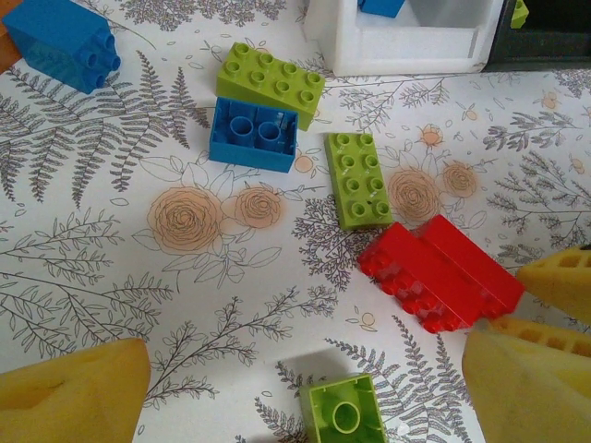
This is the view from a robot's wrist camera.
Prompt: In the photo, is the blue lego near (65, 41) further right or further left than the blue brick near (253, 136)?
Response: Left

Prompt: For reaching the blue brick near (253, 136), does the blue lego near (65, 41) go up or down in the picture?
Response: Down

Prompt: Which horizontal direction in the frame leads the long lime green brick near (251, 76) to the lime green lego near (342, 411)?
Response: Right

Prompt: In the image, going from the long lime green brick near (251, 76) to the lime green lego near (342, 411), is the direction up or down?
Response: Down

